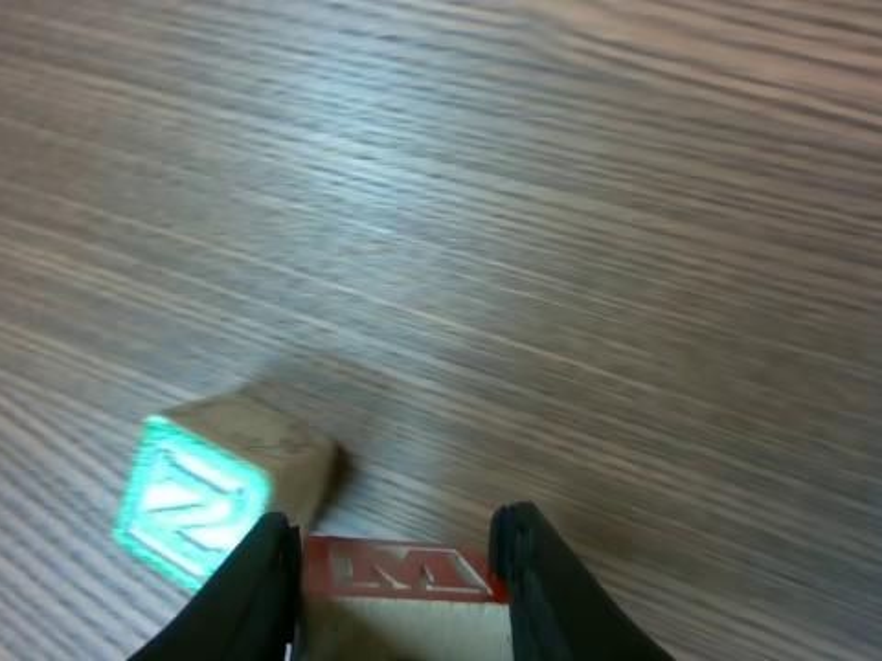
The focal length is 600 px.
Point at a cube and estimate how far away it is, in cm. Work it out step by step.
Location: (232, 461)
Opposite edges: (191, 588), (253, 401)
Size in pixels = √((253 − 191)² + (588 − 401)²) = 197 px
Real size ≈ 4.0 cm
Depth = focal length × real size / size in pixels = 600 × 4.0 / 197 = 12.2 cm
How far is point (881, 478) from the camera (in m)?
0.104
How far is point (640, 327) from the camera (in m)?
0.115
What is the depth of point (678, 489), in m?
0.115
